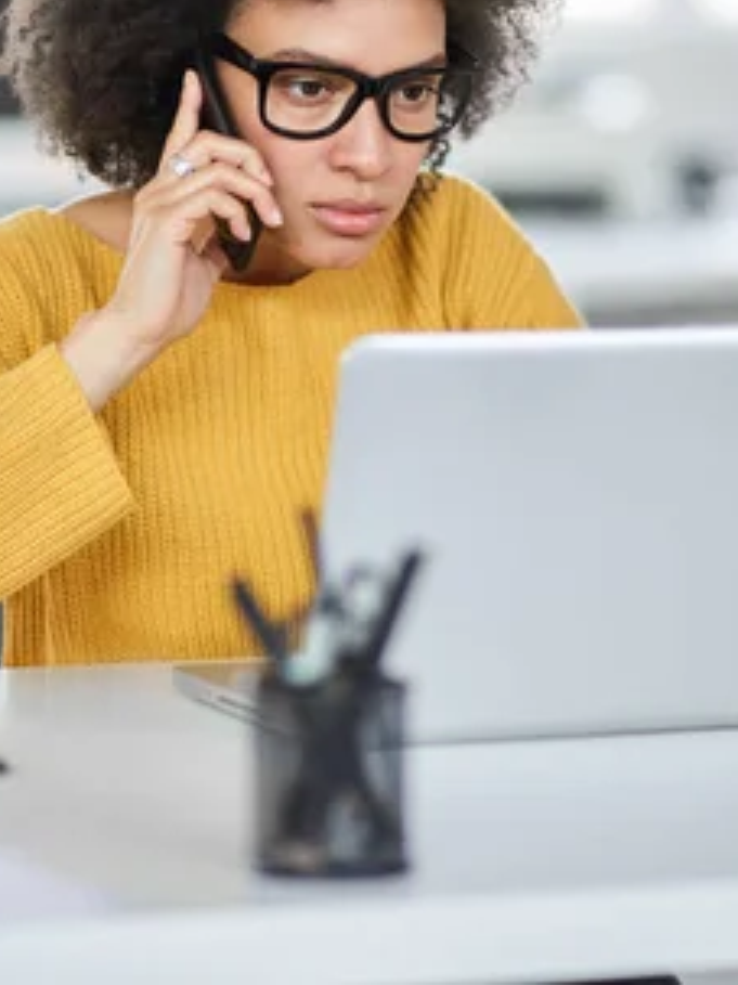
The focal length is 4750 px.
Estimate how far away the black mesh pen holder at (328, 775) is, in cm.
258.8
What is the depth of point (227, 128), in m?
3.552
